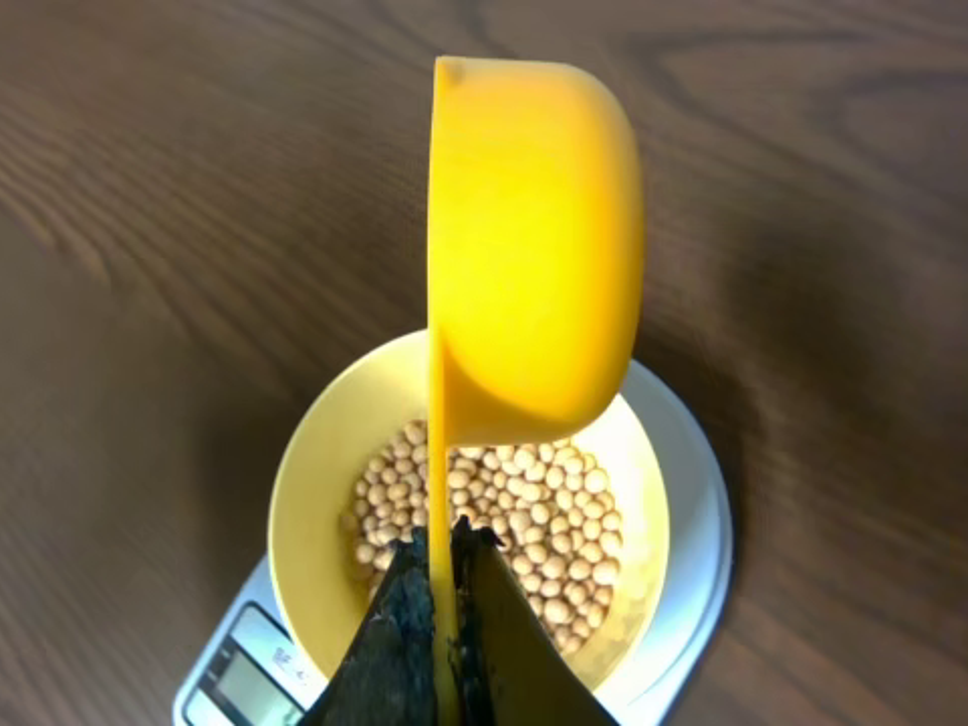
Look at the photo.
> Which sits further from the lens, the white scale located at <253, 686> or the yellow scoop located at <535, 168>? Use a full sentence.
Of the yellow scoop located at <535, 168> and the white scale located at <253, 686>, the one farther from the camera is the white scale.
